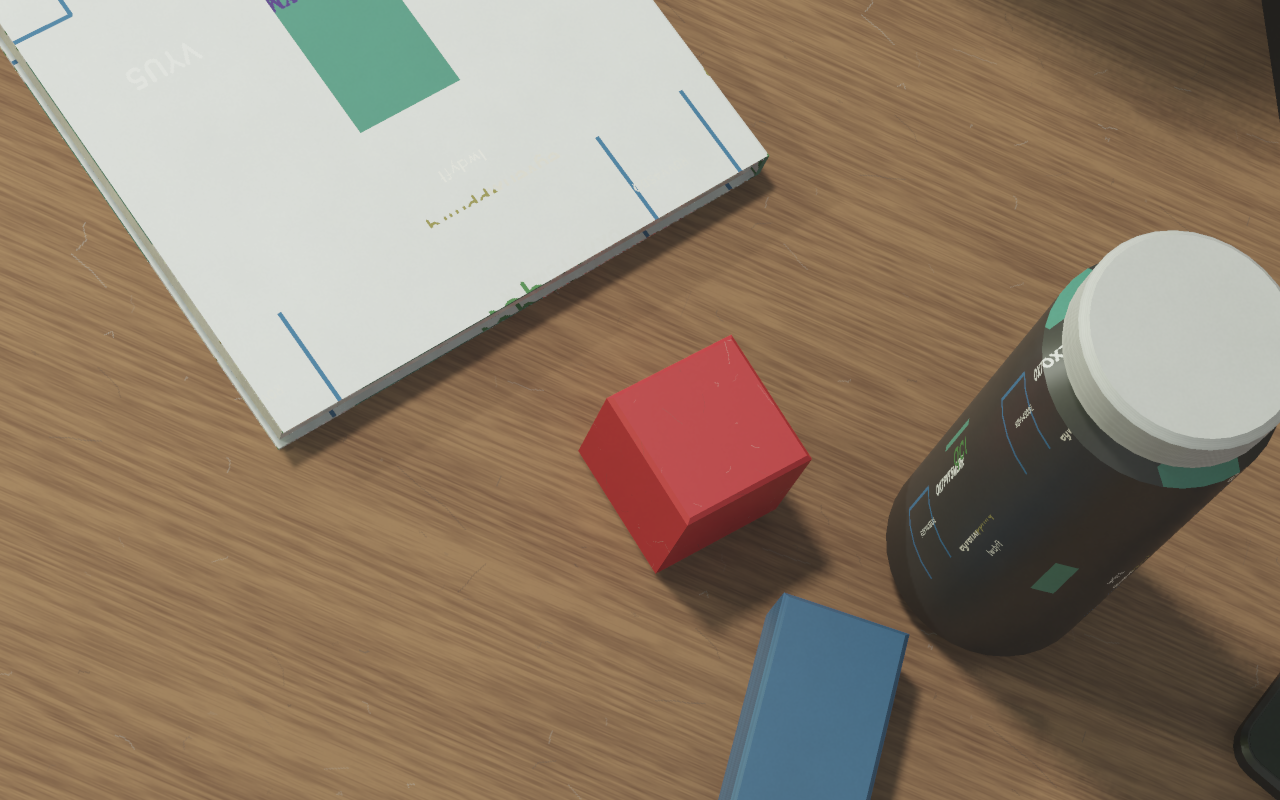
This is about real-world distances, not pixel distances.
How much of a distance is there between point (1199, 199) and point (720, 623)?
0.20 m

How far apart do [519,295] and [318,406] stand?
0.07 metres

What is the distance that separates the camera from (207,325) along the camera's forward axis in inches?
32.22

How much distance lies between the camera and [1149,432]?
70.1 cm

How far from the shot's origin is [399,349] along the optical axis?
2.694 feet

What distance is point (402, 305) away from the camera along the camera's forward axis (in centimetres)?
82.6

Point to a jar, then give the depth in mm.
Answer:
(1091,443), 716 mm

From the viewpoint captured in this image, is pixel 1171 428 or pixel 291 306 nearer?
pixel 1171 428

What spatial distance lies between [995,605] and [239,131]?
0.784 ft

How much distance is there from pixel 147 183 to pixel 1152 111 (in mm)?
299

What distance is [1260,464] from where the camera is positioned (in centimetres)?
87.9

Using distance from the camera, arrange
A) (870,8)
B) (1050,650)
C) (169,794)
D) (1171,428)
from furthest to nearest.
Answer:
(870,8) > (1050,650) > (169,794) > (1171,428)

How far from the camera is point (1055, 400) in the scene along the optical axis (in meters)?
0.72

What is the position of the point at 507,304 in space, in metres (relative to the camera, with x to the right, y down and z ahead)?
(-0.036, -0.026, 0.833)

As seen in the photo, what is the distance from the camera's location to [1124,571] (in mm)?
778

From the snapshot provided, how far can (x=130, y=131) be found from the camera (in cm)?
82.9

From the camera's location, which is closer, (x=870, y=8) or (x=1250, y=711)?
(x=1250, y=711)

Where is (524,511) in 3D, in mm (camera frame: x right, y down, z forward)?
(-31, 30, 825)
